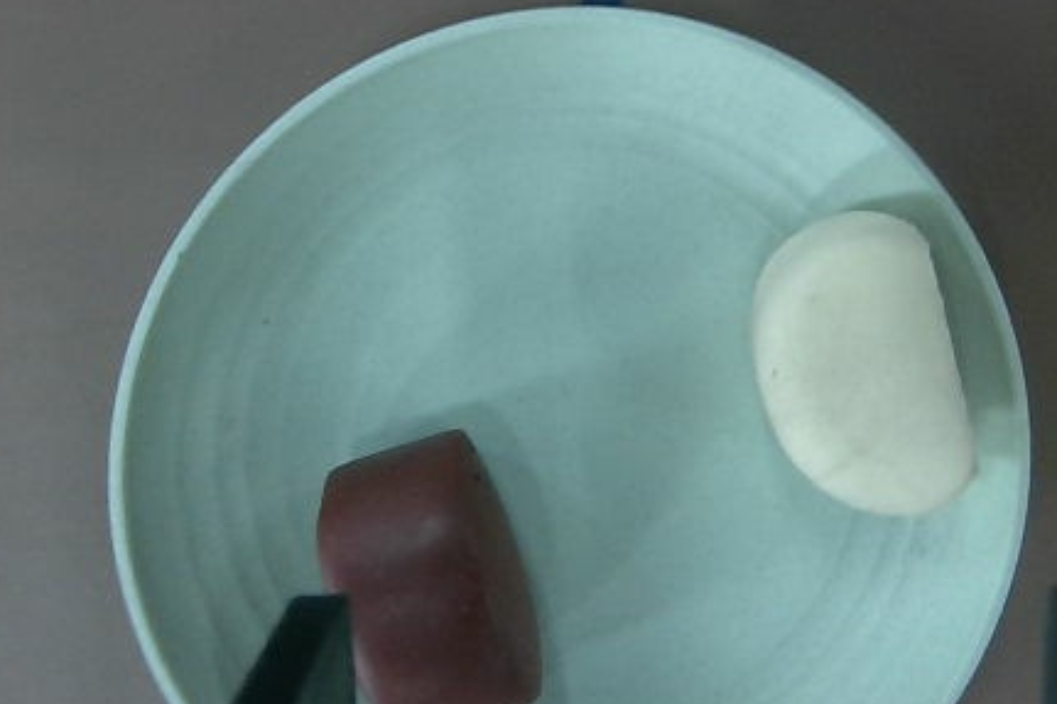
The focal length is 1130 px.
Operator: Suppose I rotate this shot 90° clockwise to make it portrait. Will the cream-white bun located at (866, 361) sit lower or higher in the frame than the dark reddish-brown bun located at (430, 582)?
Robot: lower
Operator: If the gripper were lined up over the dark reddish-brown bun located at (430, 582) but meant to reach the cream-white bun located at (866, 361), which way should it shift in the image, right or left?
Robot: right
